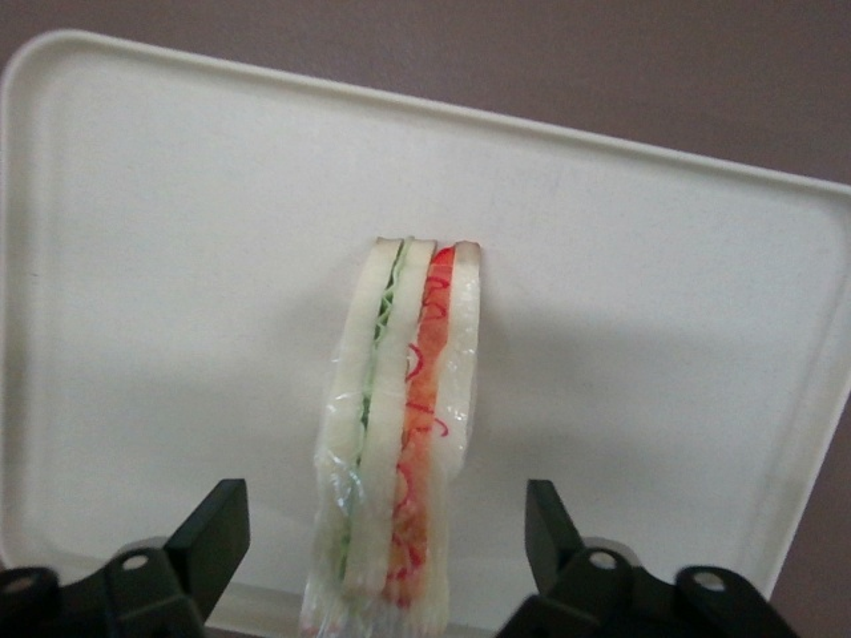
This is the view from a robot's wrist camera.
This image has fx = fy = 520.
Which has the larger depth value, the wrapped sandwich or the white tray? Comparing the white tray and the wrapped sandwich, the more distant object is the white tray.
